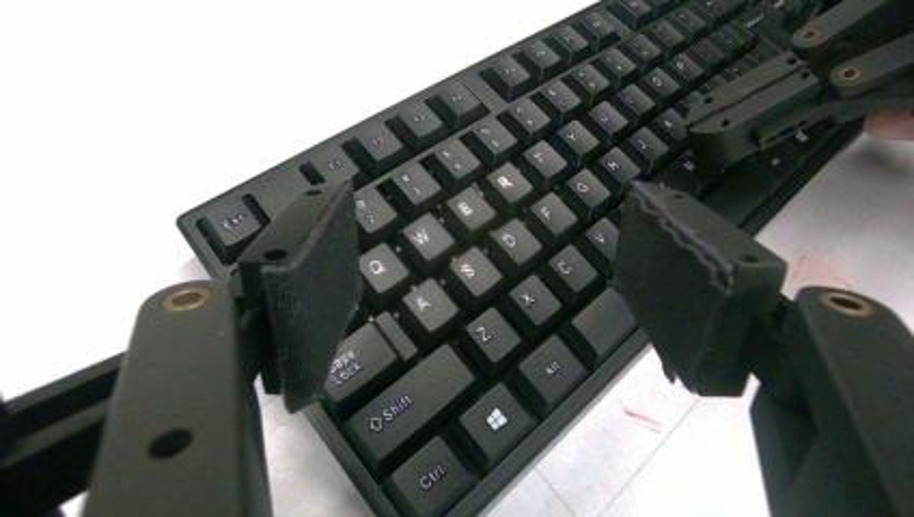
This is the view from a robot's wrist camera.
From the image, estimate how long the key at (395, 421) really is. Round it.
It measures roughly 0.04m.

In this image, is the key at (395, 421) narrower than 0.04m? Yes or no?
yes

